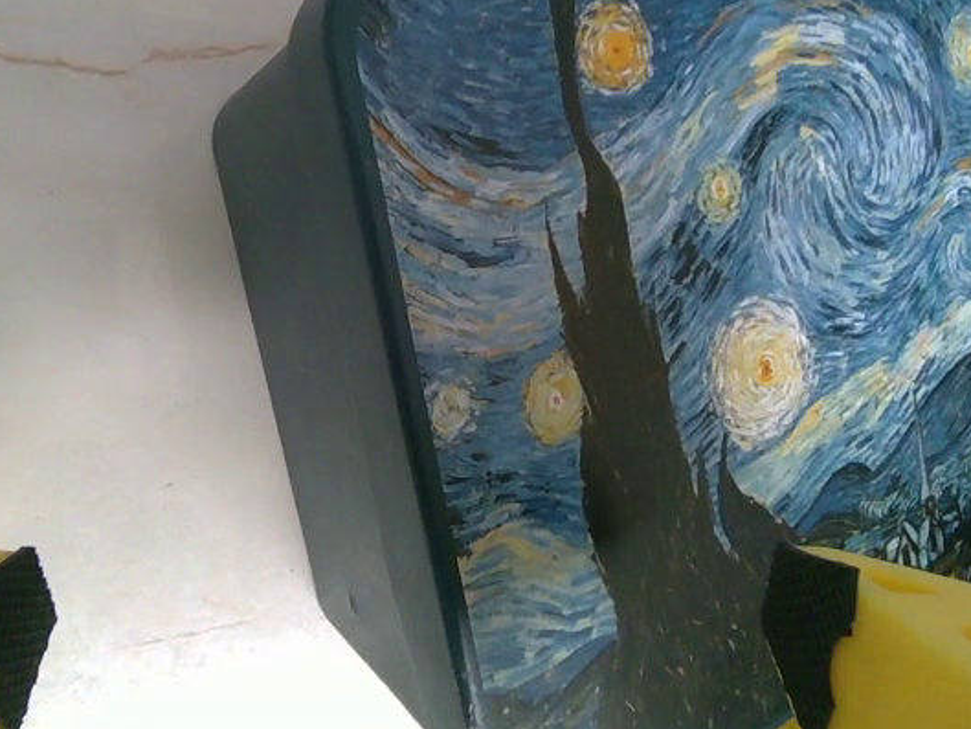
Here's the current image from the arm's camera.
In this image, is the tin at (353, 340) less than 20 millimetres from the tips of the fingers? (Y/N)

N

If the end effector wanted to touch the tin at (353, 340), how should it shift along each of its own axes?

left: 6 millimetres, up: 29 millimetres, forward: 14 millimetres

